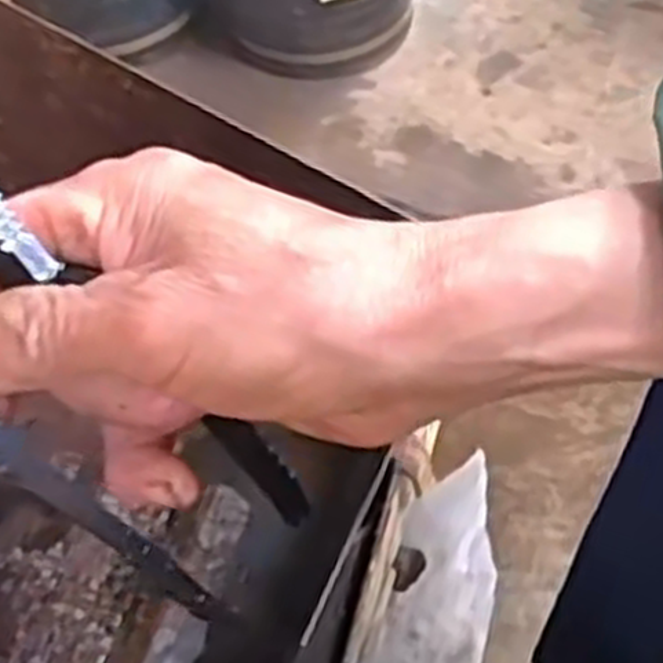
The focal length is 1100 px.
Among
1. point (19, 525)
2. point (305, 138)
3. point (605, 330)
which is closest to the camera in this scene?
point (605, 330)

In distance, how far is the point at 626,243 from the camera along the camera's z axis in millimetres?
260

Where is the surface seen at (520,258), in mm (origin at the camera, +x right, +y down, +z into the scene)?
(45, -18, 255)

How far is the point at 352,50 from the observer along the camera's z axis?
1.792m

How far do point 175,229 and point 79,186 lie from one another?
0.032 meters

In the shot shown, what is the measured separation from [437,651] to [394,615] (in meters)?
0.052

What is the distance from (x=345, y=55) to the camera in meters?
1.801

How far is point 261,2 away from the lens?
1.725 meters

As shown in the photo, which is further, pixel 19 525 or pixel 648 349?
pixel 19 525

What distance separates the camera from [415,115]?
1.775 m

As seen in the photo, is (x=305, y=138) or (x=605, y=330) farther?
(x=305, y=138)

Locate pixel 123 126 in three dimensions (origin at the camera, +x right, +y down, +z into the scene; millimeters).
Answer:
(-86, -86, 458)

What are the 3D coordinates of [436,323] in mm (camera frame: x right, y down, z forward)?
(25, -2, 254)

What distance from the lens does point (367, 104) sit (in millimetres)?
1794

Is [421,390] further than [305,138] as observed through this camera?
No

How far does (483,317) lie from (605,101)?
5.171 ft

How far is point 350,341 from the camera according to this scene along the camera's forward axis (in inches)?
9.91

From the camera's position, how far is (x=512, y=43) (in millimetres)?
1877

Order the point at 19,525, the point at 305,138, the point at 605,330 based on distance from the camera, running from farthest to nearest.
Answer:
the point at 305,138 > the point at 19,525 > the point at 605,330

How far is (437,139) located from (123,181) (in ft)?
4.923

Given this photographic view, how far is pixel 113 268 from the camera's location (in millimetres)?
273

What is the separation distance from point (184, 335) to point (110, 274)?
3.0 cm

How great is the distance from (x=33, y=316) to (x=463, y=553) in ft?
1.175
